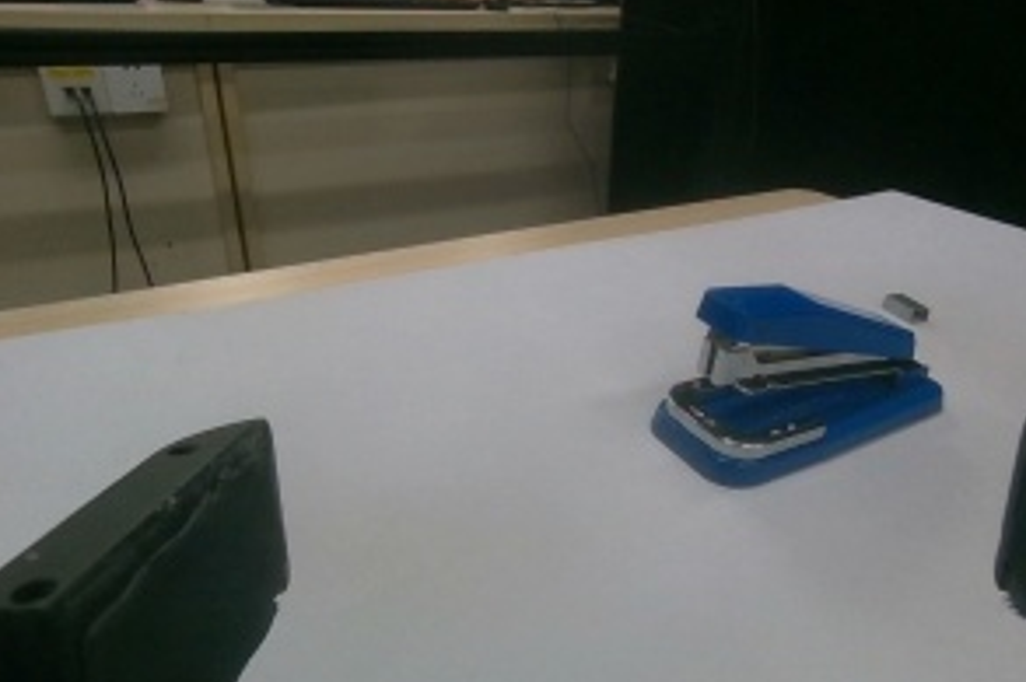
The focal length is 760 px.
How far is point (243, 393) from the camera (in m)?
0.333
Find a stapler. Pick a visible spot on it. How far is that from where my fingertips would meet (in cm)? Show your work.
Where the fingertips would meet: pixel (625, 449), depth ≈ 11.4 cm
Stapler: pixel (800, 382), depth ≈ 30.5 cm
Forward = object depth − fingertip depth = 30.5 − 11.4 = 19.1 cm
Right of the fingertips ≈ 8.6 cm
Down from the fingertips ≈ -1.4 cm
Total distance = √(forward² + right² + down²) = √(19.1² + 8.6² + (-1.4)²) = 21.0 cm
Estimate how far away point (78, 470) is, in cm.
28.1
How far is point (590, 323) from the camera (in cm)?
41.2
